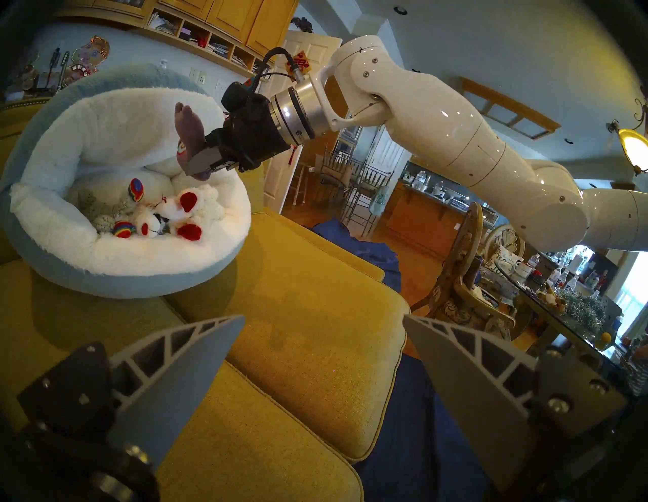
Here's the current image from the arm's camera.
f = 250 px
camera-to-pixel x=415, y=264 distance	3.48 meters
Euclidean pixel x=415, y=264–pixel x=365, y=225	1.12 meters
pixel x=401, y=364 / the bed at x=115, y=284 distance	1.54 meters
direct distance pixel x=555, y=305–pixel x=347, y=166	2.79 meters
the bed at x=115, y=284 range from camera	0.27 meters
